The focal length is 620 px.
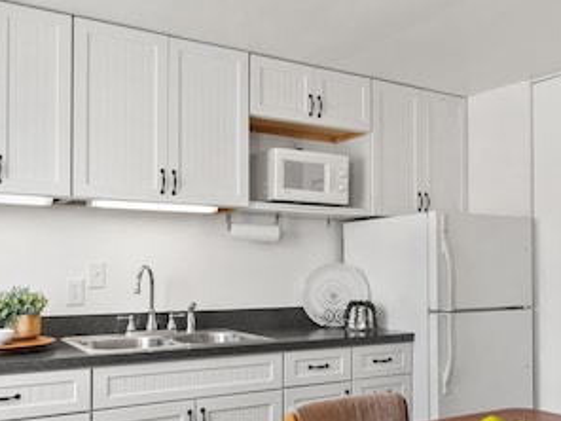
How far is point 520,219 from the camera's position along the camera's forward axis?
347 centimetres

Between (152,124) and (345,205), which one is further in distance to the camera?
(345,205)

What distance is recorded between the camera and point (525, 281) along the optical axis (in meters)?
3.46

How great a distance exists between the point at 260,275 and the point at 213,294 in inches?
12.4

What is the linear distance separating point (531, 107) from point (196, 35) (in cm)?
199

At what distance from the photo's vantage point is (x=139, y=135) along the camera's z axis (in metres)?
2.80

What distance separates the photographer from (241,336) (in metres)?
3.02

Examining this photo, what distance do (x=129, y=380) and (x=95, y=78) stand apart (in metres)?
1.30

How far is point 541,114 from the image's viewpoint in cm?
362

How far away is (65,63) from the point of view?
265cm

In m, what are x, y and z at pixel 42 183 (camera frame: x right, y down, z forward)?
(-0.99, -0.11, 2.55)

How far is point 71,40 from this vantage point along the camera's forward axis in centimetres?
268

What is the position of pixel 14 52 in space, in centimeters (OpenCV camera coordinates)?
(-108, -63, 254)

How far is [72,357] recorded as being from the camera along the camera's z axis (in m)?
2.25

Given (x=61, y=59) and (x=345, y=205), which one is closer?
(x=61, y=59)

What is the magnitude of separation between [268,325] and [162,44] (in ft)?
5.22

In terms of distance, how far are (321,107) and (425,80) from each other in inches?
28.1

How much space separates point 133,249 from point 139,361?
824 mm

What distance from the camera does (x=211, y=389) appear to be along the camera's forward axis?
2555mm

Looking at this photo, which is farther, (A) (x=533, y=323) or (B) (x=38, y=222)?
(A) (x=533, y=323)

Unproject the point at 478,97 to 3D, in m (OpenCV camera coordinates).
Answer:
(1.22, -0.68, 3.94)
